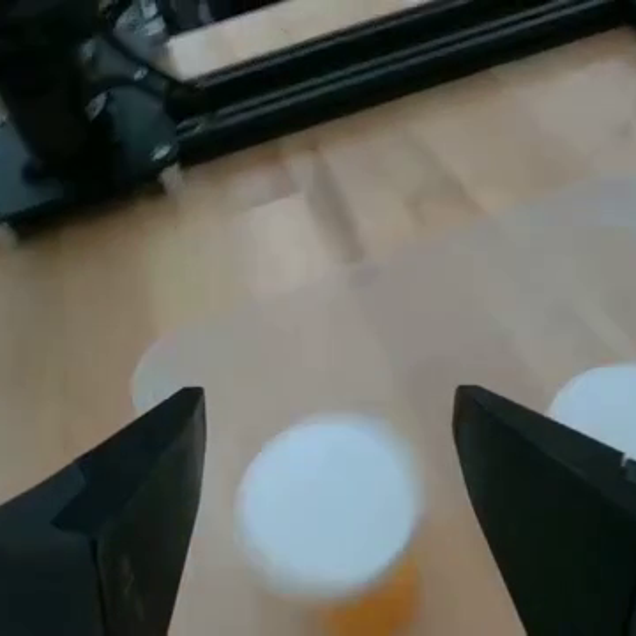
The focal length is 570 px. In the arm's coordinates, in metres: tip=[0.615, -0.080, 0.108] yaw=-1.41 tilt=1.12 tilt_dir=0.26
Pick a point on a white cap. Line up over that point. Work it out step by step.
White cap: at (325, 499)
Going straight down, the gripper lands at: (359, 483)
Gap right in the picture ≈ -0.008 m
Gap up in the picture ≈ -0.003 m
Picture right, in the arm's axes = (cos(yaw), sin(yaw)) = (cos(-1.41), sin(-1.41)) = (0.160, -0.987)
Picture up, in the arm's axes = (-sin(yaw), cos(yaw)) = (0.987, 0.160)
Move = gap right * picture right + gap up * picture up = -0.008 * (0.160, -0.987) + (-0.003) * (0.987, 0.160) = (-0.004, 0.007) m
Target = tip + move = (0.615, -0.080) + (-0.004, 0.007) = (0.611, -0.073) m
Distance to move = sqrt((-0.004)^2 + 0.007^2) = 0.008 m
Lined up already (within 0.02 m)? 0.008 < 0.02, so yes
